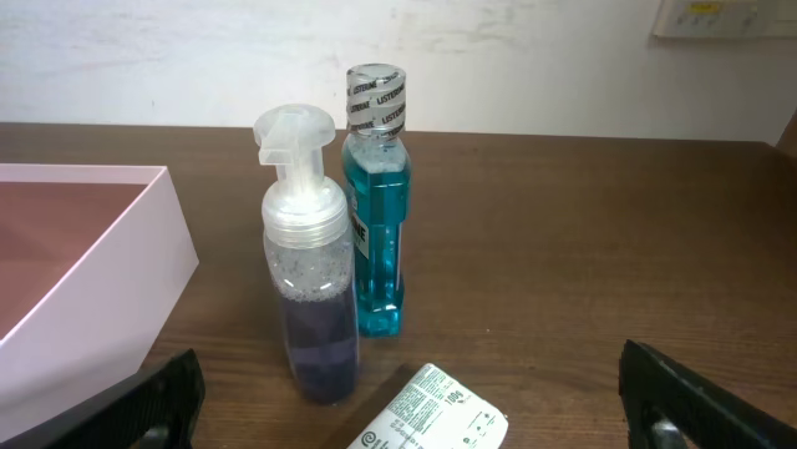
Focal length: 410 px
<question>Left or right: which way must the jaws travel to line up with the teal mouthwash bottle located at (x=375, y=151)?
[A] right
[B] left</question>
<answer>B</answer>
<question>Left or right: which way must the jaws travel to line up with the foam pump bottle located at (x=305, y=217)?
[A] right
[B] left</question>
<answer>B</answer>
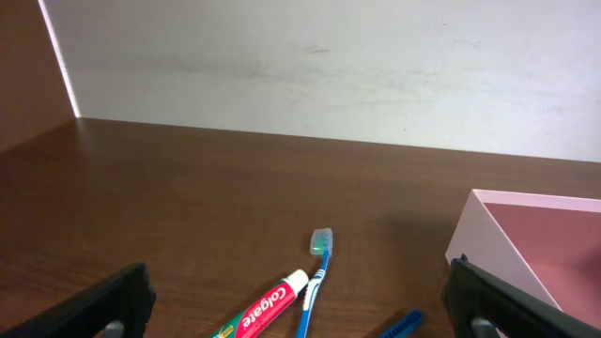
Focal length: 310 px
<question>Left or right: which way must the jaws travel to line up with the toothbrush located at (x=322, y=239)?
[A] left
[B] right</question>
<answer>B</answer>
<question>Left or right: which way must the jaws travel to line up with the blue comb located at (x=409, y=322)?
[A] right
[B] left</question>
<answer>A</answer>
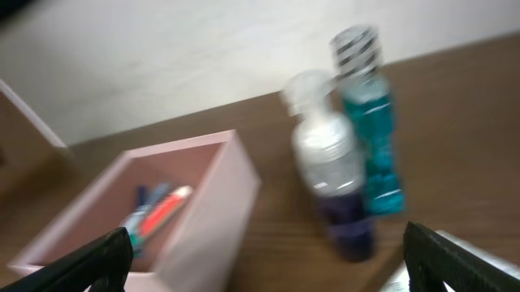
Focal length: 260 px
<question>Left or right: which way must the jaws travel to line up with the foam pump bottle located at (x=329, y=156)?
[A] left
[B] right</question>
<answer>B</answer>
